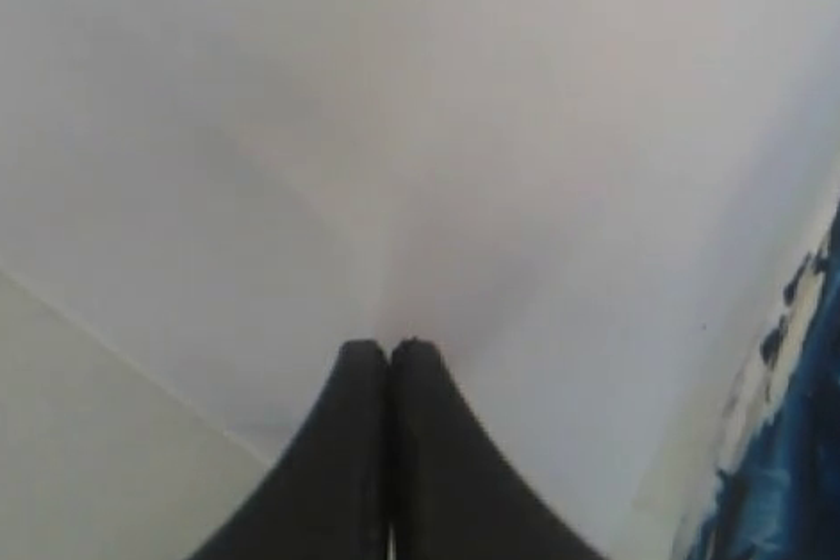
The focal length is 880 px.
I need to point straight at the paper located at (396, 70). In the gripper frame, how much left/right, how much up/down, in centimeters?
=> right: 0.2 and up: 3.8
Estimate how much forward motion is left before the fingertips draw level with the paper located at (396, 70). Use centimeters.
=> 3.7
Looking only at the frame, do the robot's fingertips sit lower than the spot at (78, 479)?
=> no
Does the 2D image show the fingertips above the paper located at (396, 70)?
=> no
